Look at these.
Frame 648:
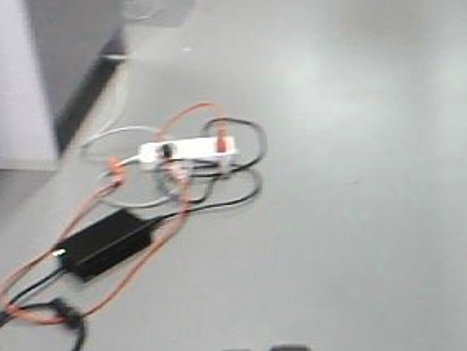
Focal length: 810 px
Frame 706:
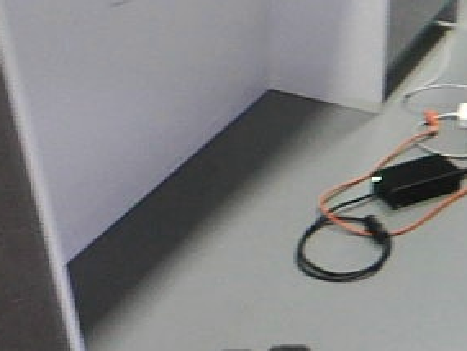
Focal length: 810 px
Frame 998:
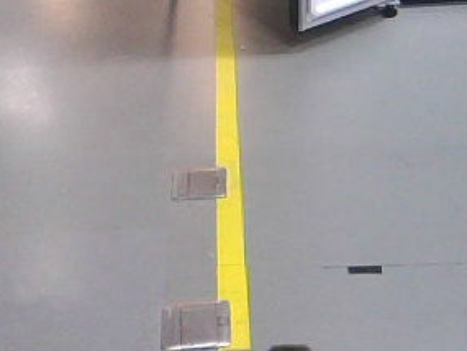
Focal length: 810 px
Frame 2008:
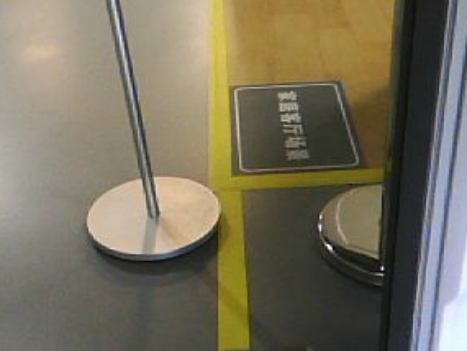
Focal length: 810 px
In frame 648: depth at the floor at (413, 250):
1.57 metres.
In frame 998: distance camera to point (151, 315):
1.43 metres.
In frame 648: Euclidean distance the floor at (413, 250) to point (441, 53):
0.93 metres.
